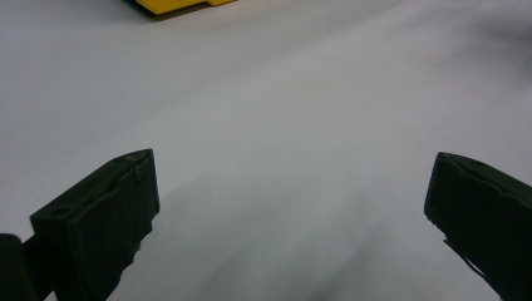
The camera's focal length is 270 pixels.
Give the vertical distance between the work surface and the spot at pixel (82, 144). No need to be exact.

0cm

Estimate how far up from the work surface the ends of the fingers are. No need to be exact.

4cm

